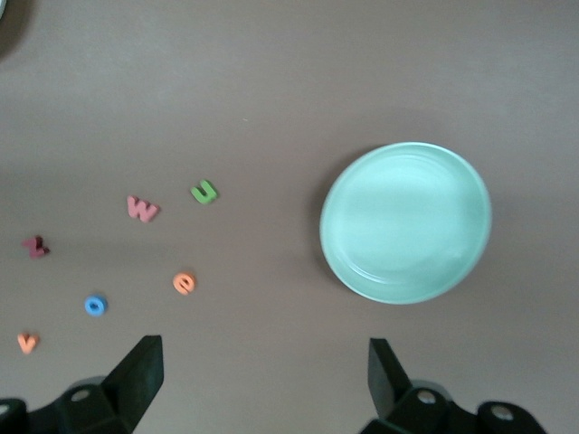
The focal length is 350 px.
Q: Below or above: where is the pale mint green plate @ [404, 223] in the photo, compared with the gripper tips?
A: Above
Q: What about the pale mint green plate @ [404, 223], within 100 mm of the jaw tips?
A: No
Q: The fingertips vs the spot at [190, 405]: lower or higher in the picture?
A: Higher
